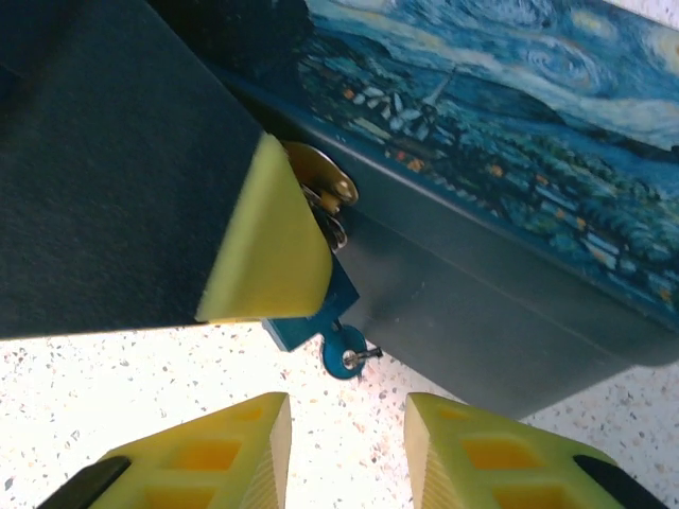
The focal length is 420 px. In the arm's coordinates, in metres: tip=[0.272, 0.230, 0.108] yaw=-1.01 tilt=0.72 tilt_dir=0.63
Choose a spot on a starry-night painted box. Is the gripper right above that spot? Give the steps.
Starry-night painted box: at (503, 132)
Spot straight below the gripper: (359, 389)
Error right in the picture ≈ 0.034 m
Error up in the picture ≈ 0.058 m
Picture right, in the arm's axes = (cos(yaw), sin(yaw)) = (cos(-1.01), sin(-1.01)) = (0.532, -0.847)
Picture up, in the arm's axes = (-sin(yaw), cos(yaw)) = (0.847, 0.532)
Move = error right × picture right + error up × picture up = 0.034 × (0.532, -0.847) + 0.058 × (0.847, 0.532) = (0.067, 0.002) m
Target = tip + move = (0.272, 0.230) + (0.067, 0.002) = (0.339, 0.232) m
Length of the move = √(0.067² + 0.002²) = 0.067 m
Lined up (within 0.02 m)? 0.067 ≥ 0.02, so no
